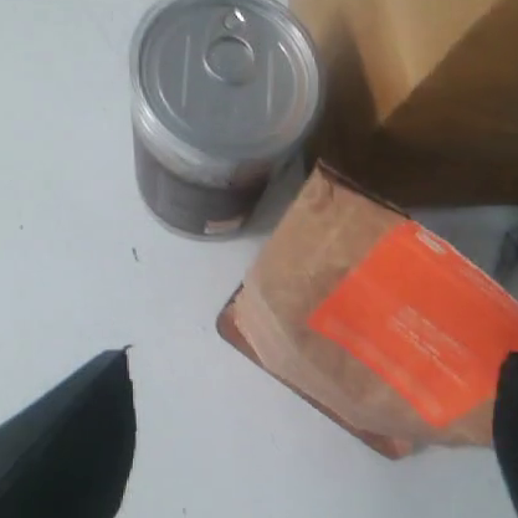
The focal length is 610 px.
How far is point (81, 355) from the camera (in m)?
0.302
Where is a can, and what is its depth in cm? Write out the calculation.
Position in the image: (227, 80)
Endpoints: (132, 112), (320, 106)
Apparent size = sqrt((320 - 132)**2 + (112 - 106)**2) = 188 px
Actual size ~ 7.3 cm
Distance = focal length * actual size / apparent size = 610 * 7.3 / 188 = 23.7 cm
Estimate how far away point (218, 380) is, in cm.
31.5
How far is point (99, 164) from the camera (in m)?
0.332
